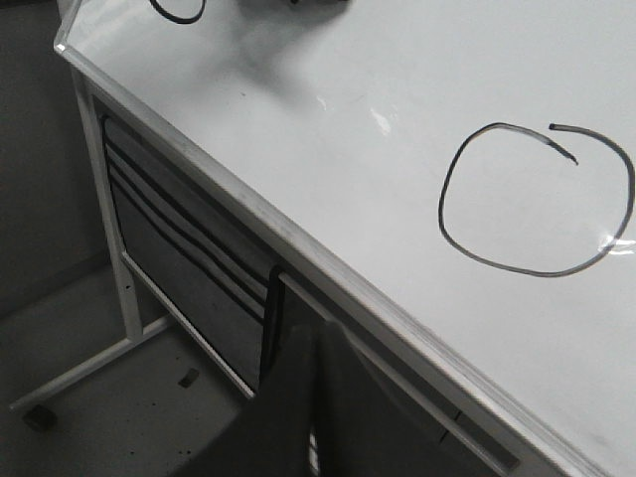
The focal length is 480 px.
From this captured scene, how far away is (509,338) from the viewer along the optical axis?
0.355 meters

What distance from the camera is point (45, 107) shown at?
0.982 meters

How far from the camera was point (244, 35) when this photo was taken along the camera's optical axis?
497 mm

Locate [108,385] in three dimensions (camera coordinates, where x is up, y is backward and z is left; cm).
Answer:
(-37.9, -118.6, 51.5)

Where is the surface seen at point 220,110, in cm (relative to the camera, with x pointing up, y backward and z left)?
(12.3, -51.0, 10.7)

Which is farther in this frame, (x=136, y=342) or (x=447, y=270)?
(x=136, y=342)

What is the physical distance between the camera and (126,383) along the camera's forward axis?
3.920 feet

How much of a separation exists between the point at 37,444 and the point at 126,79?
2.979ft

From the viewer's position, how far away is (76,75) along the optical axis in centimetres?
69.9

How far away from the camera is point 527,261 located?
351mm

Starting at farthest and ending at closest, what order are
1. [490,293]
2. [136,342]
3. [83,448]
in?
[136,342] > [83,448] > [490,293]

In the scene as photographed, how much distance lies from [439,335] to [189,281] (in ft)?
1.607

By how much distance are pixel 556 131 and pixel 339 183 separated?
0.575 ft

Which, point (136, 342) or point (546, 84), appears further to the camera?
point (136, 342)

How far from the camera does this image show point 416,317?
1.284 feet

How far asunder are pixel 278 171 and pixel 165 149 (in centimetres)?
18.9

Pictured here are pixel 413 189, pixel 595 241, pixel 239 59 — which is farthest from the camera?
pixel 239 59

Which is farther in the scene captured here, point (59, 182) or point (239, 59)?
point (59, 182)

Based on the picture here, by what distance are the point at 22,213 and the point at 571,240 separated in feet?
3.728

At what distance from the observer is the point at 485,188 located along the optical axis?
36.9 centimetres

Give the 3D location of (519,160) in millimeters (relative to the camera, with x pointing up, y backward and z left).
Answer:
(50, -358, -144)

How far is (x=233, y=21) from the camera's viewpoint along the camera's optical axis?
0.506 meters

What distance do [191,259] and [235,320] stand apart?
0.110 metres
